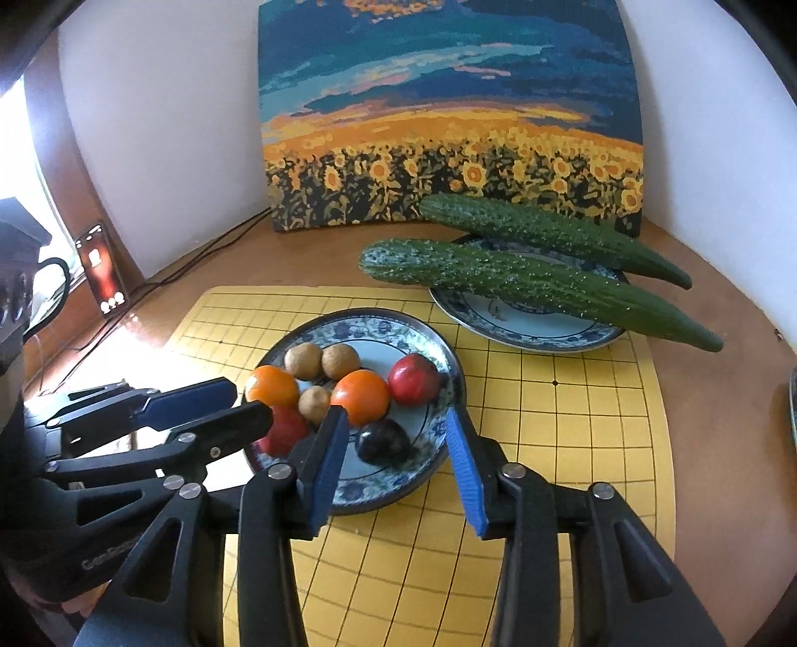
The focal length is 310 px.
Applying a synthetic depth-of-field filter focused right near the lens, which would lose less detail, the sunflower painting or the red apple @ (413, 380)? the red apple
If a background remover erased everything farther away than the nearer of the sunflower painting and the red apple, would the sunflower painting survive? no
